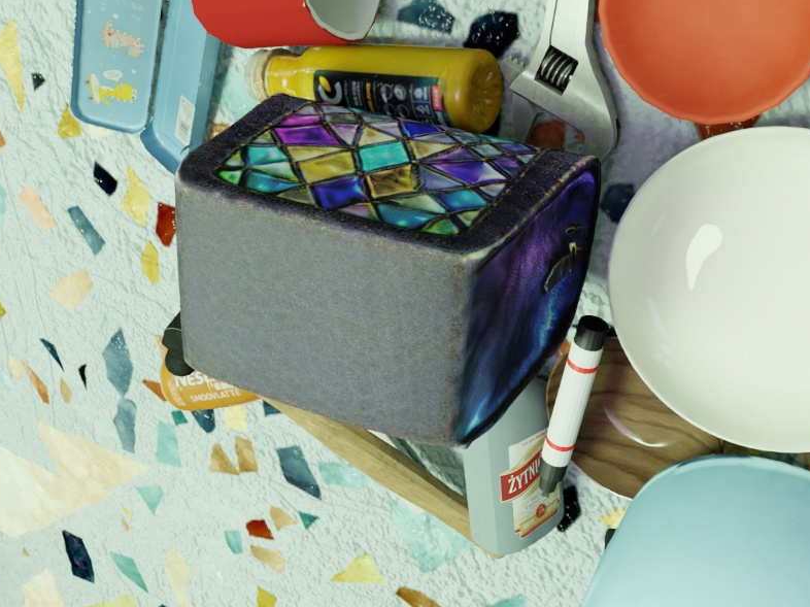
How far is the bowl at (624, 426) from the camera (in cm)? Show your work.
Edges: (560, 357), (670, 466)
Real span parallel to the image plane ~ 10.0 cm
Span in the image = sqrt((670 - 560)**2 + (466 - 357)**2) = 155 px
Focal length ~ 950 px
Depth = focal length * real span / span in the image = 950 * 10.0 / 155 = 61.3 cm
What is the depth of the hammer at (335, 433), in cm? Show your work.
Edges: (160, 346), (469, 528)
Real span parallel to the image plane ~ 27.1 cm
Span in the image = sqrt((469 - 160)**2 + (528 - 346)**2) = 359 px
Depth = focal length * real span / span in the image = 950 * 27.1 / 359 = 71.7 cm
